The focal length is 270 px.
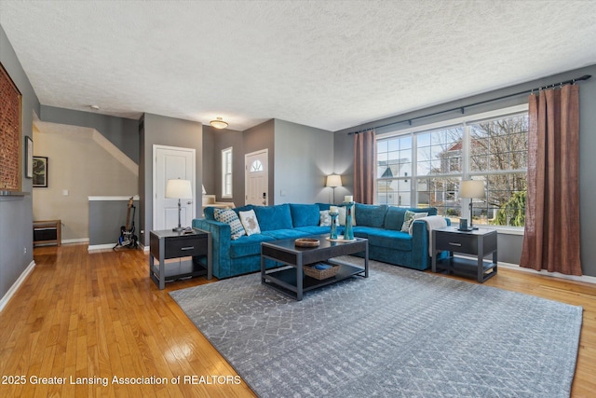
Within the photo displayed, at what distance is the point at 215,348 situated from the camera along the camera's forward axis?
1.93 meters

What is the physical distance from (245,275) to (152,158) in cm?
325

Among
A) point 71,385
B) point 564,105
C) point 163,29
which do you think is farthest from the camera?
point 564,105

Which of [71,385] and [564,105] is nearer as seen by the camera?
[71,385]

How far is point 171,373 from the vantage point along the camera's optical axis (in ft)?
5.45

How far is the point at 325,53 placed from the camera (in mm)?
3037

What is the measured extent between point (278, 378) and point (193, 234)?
223 centimetres

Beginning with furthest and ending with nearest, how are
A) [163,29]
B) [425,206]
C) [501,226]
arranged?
1. [425,206]
2. [501,226]
3. [163,29]

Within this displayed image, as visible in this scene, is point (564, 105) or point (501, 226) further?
point (501, 226)

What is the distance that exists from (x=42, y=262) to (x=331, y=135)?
602cm

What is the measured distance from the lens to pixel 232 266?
3.50 metres

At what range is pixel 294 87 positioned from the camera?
4012 millimetres

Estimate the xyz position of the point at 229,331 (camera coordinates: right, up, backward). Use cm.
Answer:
(-54, -104, -215)

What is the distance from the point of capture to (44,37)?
9.02 feet

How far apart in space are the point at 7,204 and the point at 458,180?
610cm

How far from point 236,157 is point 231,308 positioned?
5357 mm

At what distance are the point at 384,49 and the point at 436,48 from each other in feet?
1.79

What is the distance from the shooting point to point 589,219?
3398mm

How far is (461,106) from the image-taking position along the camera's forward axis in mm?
4512

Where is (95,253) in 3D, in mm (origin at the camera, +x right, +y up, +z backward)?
(-3788, -1010, -5133)

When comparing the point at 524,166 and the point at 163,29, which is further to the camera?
the point at 524,166

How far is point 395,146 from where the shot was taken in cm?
561

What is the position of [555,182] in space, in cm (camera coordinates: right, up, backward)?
(335, 22, -357)
